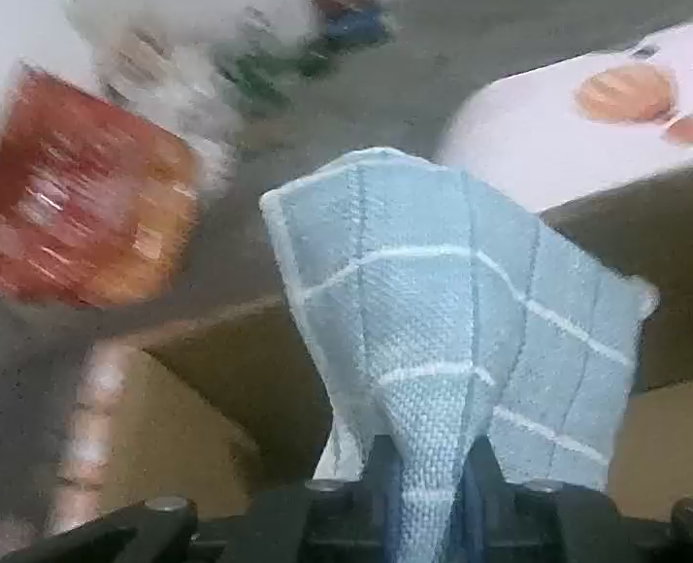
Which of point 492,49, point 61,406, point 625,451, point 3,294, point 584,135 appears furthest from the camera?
point 492,49

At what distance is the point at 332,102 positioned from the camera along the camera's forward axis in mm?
1466

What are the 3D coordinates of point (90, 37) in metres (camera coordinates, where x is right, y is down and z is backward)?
(-0.618, -0.573, -1.584)

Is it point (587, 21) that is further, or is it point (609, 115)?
point (587, 21)

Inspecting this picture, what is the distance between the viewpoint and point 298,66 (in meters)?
1.591

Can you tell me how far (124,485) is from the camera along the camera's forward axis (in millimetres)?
236

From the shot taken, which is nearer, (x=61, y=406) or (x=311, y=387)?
(x=311, y=387)

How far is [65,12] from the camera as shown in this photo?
1532 mm

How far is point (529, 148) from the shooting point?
41.3cm

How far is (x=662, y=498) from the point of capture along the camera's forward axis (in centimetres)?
24.7

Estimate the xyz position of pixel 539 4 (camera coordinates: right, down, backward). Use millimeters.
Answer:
(381, -566, -1363)

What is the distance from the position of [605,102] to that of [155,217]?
106.4 cm

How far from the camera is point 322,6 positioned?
1617 mm

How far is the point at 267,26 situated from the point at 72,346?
47.80 inches

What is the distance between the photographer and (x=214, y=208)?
4.646 ft

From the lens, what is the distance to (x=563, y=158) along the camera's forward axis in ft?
1.292

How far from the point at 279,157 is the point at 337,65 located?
0.930ft

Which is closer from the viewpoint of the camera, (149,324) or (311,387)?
(311,387)

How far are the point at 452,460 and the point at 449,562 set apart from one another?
18 mm

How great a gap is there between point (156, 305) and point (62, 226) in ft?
2.522

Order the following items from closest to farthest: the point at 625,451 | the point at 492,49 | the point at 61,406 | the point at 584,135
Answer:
the point at 625,451
the point at 584,135
the point at 61,406
the point at 492,49

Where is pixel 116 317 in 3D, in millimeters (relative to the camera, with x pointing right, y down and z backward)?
(-191, 30, -583)

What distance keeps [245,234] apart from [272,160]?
19.3 centimetres
